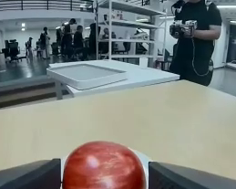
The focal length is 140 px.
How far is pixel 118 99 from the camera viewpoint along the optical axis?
0.416 m

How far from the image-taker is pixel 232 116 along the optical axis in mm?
317

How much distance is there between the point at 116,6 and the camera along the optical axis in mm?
2857

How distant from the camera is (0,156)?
0.173 m

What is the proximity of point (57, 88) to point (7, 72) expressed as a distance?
3134 millimetres

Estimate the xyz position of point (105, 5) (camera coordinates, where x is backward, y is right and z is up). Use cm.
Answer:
(-282.0, -26.3, 204.8)

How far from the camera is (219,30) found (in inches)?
39.63

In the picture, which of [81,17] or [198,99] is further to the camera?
[81,17]

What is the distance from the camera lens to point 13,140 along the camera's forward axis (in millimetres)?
216

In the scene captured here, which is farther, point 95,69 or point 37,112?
point 95,69

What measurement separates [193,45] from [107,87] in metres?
1.077

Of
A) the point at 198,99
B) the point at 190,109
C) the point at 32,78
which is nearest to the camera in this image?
the point at 190,109

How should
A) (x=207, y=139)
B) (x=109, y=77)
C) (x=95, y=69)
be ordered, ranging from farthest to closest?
(x=95, y=69) → (x=109, y=77) → (x=207, y=139)

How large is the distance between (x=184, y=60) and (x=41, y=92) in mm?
2275

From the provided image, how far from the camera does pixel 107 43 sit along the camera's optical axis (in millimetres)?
3372

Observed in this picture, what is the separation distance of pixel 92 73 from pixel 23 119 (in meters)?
0.410

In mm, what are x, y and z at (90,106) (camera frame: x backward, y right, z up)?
(-367, -74, -32)

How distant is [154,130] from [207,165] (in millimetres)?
117

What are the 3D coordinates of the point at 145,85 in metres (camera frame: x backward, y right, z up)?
(-0.606, 0.121, 0.040)

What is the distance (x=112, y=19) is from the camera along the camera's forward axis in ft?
8.849

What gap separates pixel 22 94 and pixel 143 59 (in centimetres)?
225.9

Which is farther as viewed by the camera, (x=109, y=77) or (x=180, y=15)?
(x=180, y=15)

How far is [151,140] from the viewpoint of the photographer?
0.796 feet
